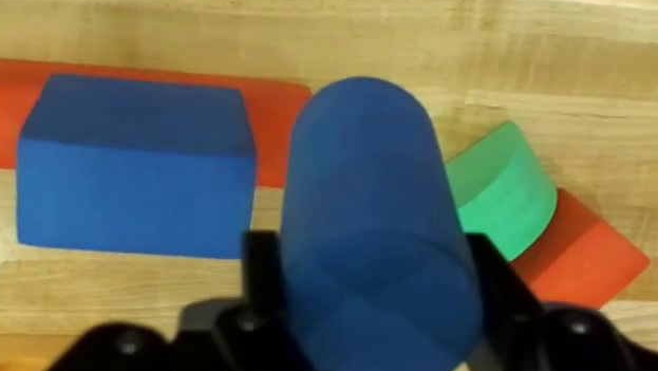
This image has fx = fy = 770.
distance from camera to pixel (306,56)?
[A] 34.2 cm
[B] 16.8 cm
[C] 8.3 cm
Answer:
A
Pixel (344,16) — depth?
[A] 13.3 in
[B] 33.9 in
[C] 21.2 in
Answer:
A
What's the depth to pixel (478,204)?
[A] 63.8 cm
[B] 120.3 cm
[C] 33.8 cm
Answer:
C
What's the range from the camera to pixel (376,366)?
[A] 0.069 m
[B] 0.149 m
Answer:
B
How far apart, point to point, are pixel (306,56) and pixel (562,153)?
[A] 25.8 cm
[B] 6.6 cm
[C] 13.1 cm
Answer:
C
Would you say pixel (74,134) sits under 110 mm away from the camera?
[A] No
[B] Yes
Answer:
A
